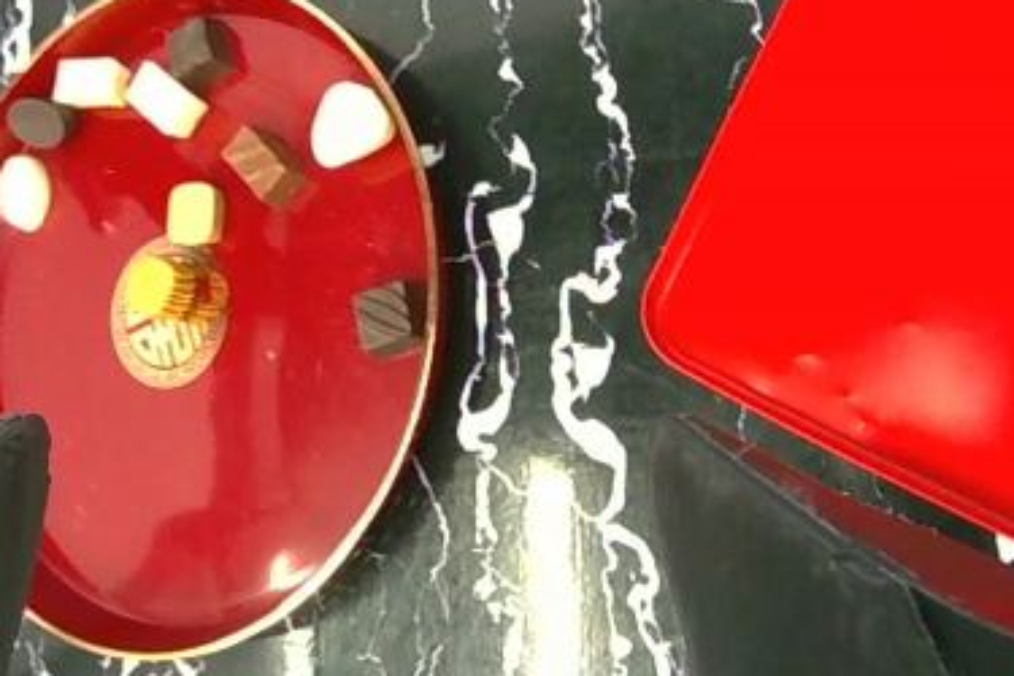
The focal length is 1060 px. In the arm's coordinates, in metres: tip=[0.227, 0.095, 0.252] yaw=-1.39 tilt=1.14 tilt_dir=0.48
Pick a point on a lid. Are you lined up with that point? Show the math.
Lid: pixel (936, 260)
Going straight down, the gripper lands at: (748, 469)
Offset right in the image ~ 0.061 m
Offset up in the image ~ 0.063 m
Image right, in the arm's axes = (cos(yaw), sin(yaw)) = (cos(-1.39), sin(-1.39)) = (0.180, -0.984)
Image up, in the arm's axes = (-sin(yaw), cos(yaw)) = (0.984, 0.180)
Move = offset right * image right + offset up * image up = 0.061 * (0.180, -0.984) + 0.063 * (0.984, 0.180) = (0.073, -0.049) m
New position = tip + move = (0.227, 0.095) + (0.073, -0.049) = (0.300, 0.046) m
Distance to move = sqrt(0.073**2 + (-0.049)**2) = 0.088 m
Lined up (within 0.02 m)? 0.088 >= 0.02, so no
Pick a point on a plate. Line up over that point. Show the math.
Plate: pixel (228, 452)
Going straight down, the gripper lands at: (748, 469)
Offset right in the image ~ -0.216 m
Offset up in the image ~ 0.012 m
Image right, in the arm's axes = (cos(yaw), sin(yaw)) = (cos(-1.39), sin(-1.39)) = (0.180, -0.984)
Image up, in the arm's axes = (-sin(yaw), cos(yaw)) = (0.984, 0.180)
Move = offset right * image right + offset up * image up = -0.216 * (0.180, -0.984) + 0.012 * (0.984, 0.180) = (-0.027, 0.215) m
New position = tip + move = (0.227, 0.095) + (-0.027, 0.215) = (0.200, 0.310) m
Distance to move = sqrt((-0.027)**2 + 0.215**2) = 0.217 m
Lined up to begin with (within 0.02 m)? 0.217 >= 0.02, so no
